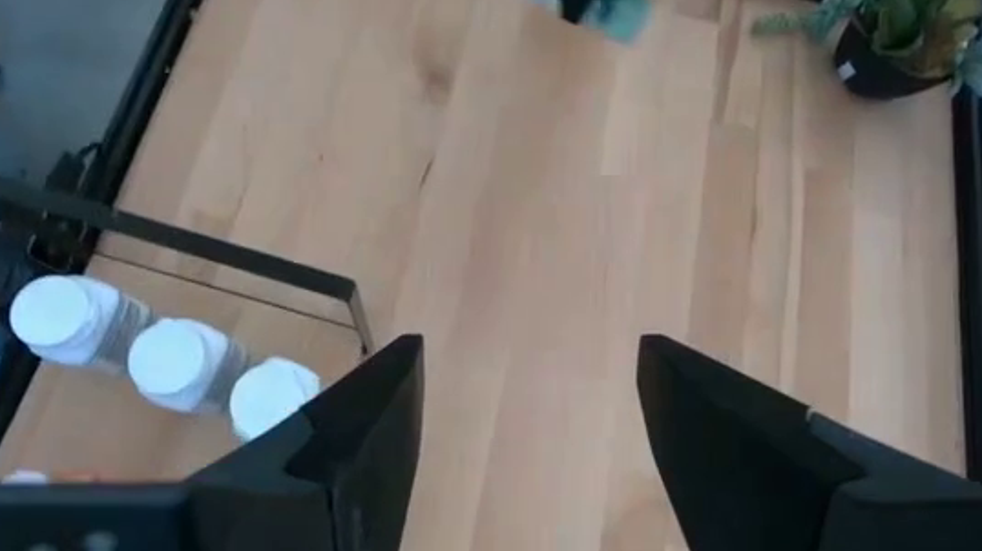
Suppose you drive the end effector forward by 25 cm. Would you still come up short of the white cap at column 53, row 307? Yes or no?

no

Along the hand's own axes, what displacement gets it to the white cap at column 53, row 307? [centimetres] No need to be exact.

Shift 23 cm to the left, 8 cm down and 19 cm forward.

